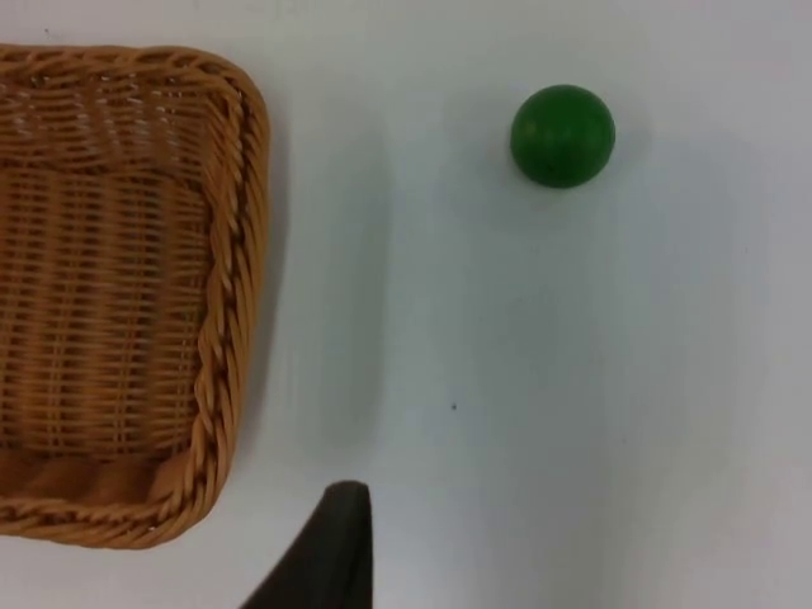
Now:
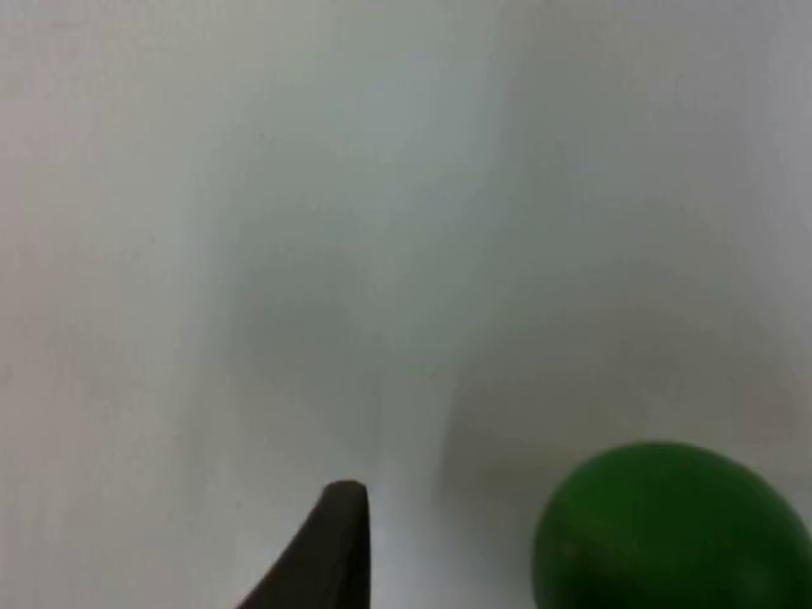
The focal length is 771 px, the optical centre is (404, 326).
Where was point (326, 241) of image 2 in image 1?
[429, 60]
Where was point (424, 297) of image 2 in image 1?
[468, 78]
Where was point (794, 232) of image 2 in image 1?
[612, 49]
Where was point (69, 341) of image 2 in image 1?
[331, 99]
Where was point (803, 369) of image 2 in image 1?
[621, 96]
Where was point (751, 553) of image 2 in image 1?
[583, 101]
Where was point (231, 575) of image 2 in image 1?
[395, 181]
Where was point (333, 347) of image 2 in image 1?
[433, 97]
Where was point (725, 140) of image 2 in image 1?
[581, 19]
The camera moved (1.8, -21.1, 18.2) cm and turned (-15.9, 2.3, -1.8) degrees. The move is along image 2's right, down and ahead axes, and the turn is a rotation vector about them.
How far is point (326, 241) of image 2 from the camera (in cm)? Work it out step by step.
Same point in image 1: (429, 60)
Lens distortion: small
With the camera's turn undone = (429, 60) rotated by (15.9, -2.3, 1.8) degrees = (413, -212)
Disparity in y = -212 - 241 = -453 px
Pixels from centre = -212 - 326 = -538 px
Depth = (focal length * move down - pixels from centre * move ahead) / disparity = (771 * (-21.1) - (-538) * 18.2) / (-453) = (-16268.1 - (-9791.6)) / (-453) = -6476.5 / (-453) = 14.3 cm
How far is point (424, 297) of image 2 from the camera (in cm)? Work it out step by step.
Same point in image 1: (468, 78)
Lens distortion: small
With the camera's turn undone = (468, 78) rotated by (15.9, -2.3, 1.8) degrees = (456, -185)
Disparity in y = -185 - 297 = -482 px
Pixels from centre = -185 - 326 = -511 px
Depth = (focal length * move down - pixels from centre * move ahead) / disparity = (771 * (-21.1) - (-511) * 18.2) / (-482) = (-16268.1 - (-9300.2)) / (-482) = -6967.9 / (-482) = 14.5 cm
